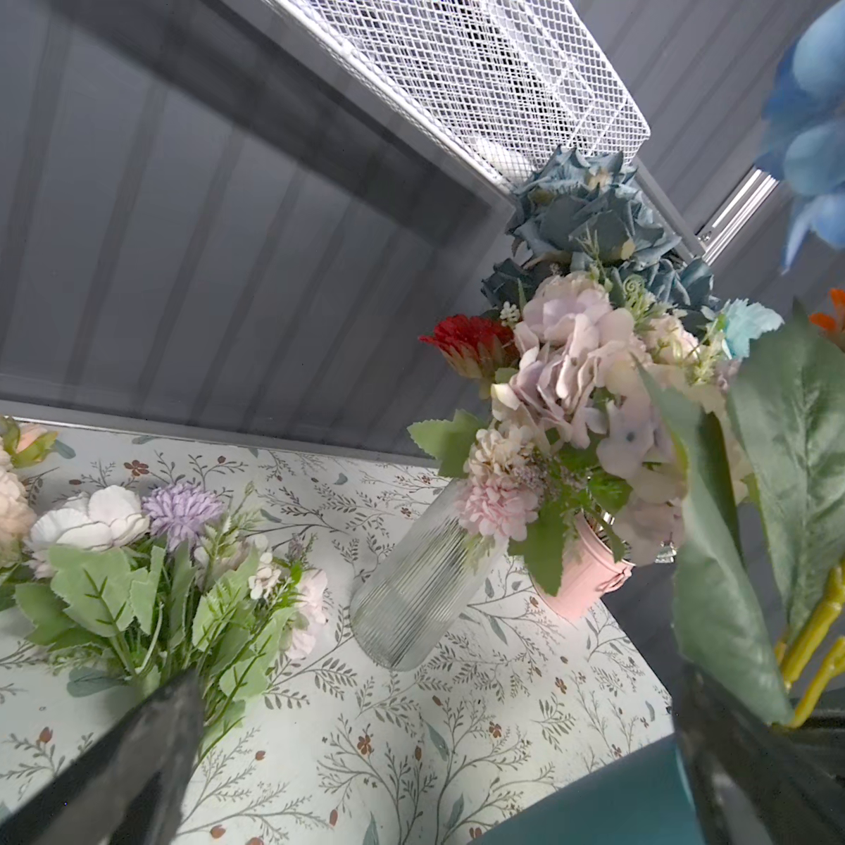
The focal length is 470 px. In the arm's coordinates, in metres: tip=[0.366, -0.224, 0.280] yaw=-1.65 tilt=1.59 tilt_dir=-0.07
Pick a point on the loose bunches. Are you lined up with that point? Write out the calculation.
Loose bunches: at (147, 526)
Spot straight below the gripper: below the image
Gap right in the image ≈ -0.099 m
Gap up in the image ≈ 0.172 m
Image right, in the arm's axes = (cos(yaw), sin(yaw)) = (cos(-1.65), sin(-1.65)) = (-0.079, -0.997)
Image up, in the arm's axes = (-sin(yaw), cos(yaw)) = (0.997, -0.079)
Move = gap right × image right + gap up × image up = -0.099 × (-0.079, -0.997) + 0.172 × (0.997, -0.079) = (0.179, 0.085) m
Goal = tip + move = (0.366, -0.224) + (0.179, 0.085) = (0.545, -0.139) m
Length of the move = √(0.179² + 0.085²) = 0.198 m
Lined up (within 0.02 m)? 0.198 ≥ 0.02, so no
